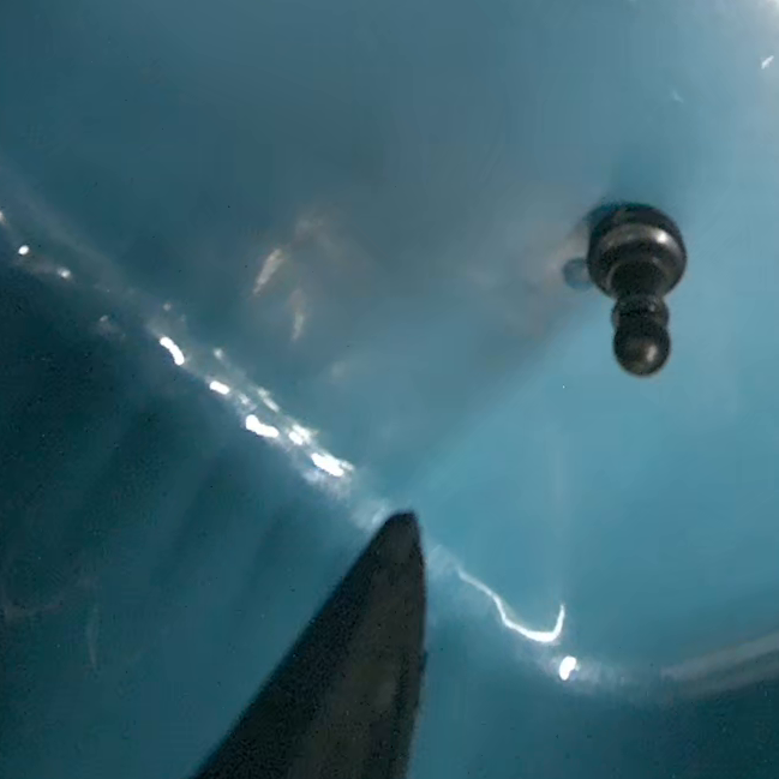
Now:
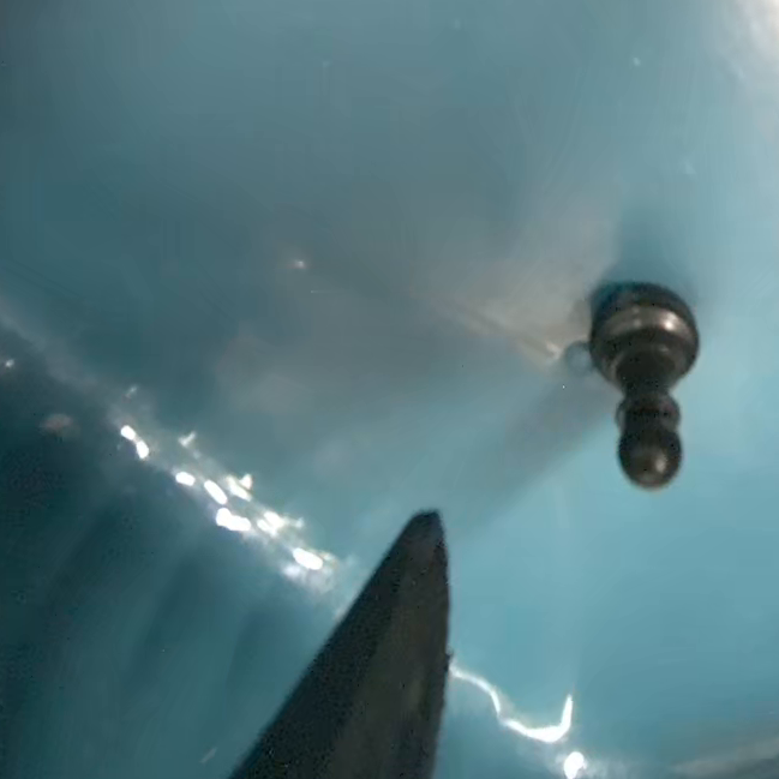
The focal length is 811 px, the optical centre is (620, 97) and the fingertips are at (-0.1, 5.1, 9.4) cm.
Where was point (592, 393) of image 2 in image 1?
[588, 300]
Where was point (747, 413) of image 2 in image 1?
[730, 324]
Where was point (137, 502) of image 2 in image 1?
[173, 407]
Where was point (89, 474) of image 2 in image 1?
[130, 379]
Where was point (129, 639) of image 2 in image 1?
[167, 528]
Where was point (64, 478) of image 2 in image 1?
[107, 382]
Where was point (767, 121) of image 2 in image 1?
[748, 55]
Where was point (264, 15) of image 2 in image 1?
out of view
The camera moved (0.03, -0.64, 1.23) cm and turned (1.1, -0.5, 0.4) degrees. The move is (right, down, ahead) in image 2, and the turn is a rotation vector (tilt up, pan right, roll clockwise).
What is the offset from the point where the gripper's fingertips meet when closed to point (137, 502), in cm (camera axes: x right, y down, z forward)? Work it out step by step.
Same point in image 1: (173, 407)
Lens distortion: small
Corrected for the turn = (173, 407) rotated by (-1.1, 0.5, -0.4) degrees = (181, 427)
Parallax in y = 427 - 502 = -75 px
Pixels from centre = 427 - 97 = 330 px
Depth = (focal length * move down - pixels from centre * move ahead) / parallax = (811 * (-0.64) - 330 * 1.23) / (-75) = (-519.04 - 405.9) / (-75) = -924.94 / (-75) = 12.3 cm
Right of the camera ≈ -7.4 cm
Down from the camera ≈ 5.8 cm
From the fingertips = (right, down, depth) - fingertips = (-7.4, 5.8, 12.3) - (-0.1, 5.1, 9.4) = (-7.3, 0.7, 2.9) cm
Between the fingers? no
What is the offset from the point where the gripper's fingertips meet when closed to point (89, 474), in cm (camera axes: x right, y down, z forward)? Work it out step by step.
Same point in image 1: (130, 379)
Lens distortion: small
Corrected for the turn = (130, 379) rotated by (-1.1, 0.5, -0.4) degrees = (138, 398)
Parallax in y = 398 - 474 = -76 px
Pixels from centre = 398 - 97 = 301 px
Depth = (focal length * move down - pixels from centre * move ahead) / parallax = (811 * (-0.64) - 301 * 1.23) / (-76) = (-519.04 - 370.23) / (-76) = -889.27 / (-76) = 11.7 cm
Right of the camera ≈ -7.7 cm
Down from the camera ≈ 5.1 cm
From the fingertips = (right, down, depth) - fingertips = (-7.7, 5.1, 11.7) - (-0.1, 5.1, 9.4) = (-7.6, 0.0, 2.3) cm
Between the fingers? no
